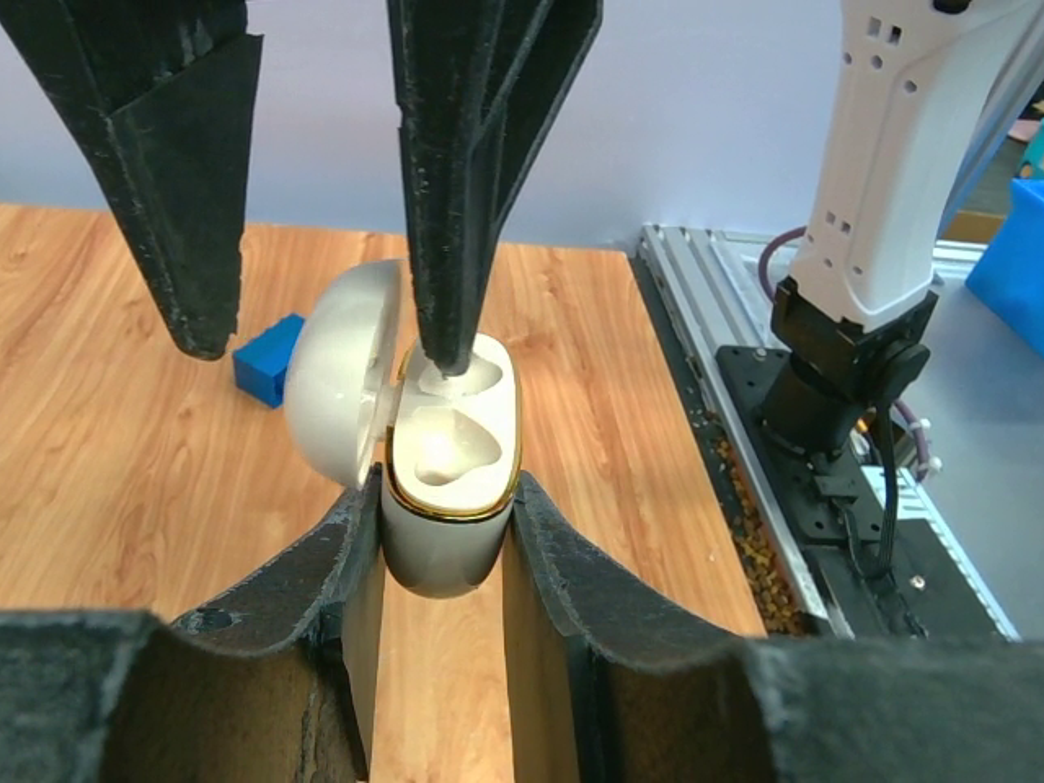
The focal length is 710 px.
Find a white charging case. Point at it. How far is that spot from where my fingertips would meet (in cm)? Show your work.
Where the fingertips would meet: at (448, 480), depth ≈ 14.9 cm
White charging case: at (444, 420), depth ≈ 11.9 cm
Ahead = object depth − fingertip depth = 11.9 − 14.9 = -3.0 cm
Right of the fingertips ≈ 0.0 cm
Down from the fingertips ≈ -1.4 cm
Total distance = √(ahead² + right² + down²) = √((-3.0)² + 0.0² + (-1.4)²) = 3.3 cm
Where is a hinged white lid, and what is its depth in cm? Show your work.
Position in the image: (343, 351)
Opposite edges: (331, 479), (348, 270)
Span in the image = √((348 − 331)² + (479 − 270)²) = 210 px
Actual span ≈ 3.6 cm
Distance from the camera = focal length × actual span ÷ span in the image = 710 × 3.6 ÷ 210 = 12.2 cm
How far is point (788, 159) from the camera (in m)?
0.720
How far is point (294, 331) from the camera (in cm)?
51.5
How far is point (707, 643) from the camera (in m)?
0.066
